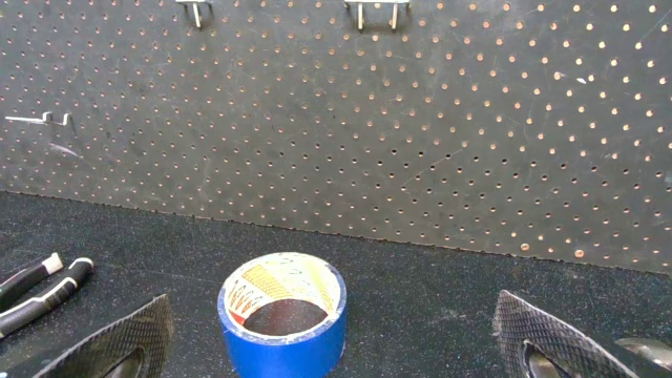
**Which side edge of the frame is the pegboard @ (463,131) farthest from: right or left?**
left

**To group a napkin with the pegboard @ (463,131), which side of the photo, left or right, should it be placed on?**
right

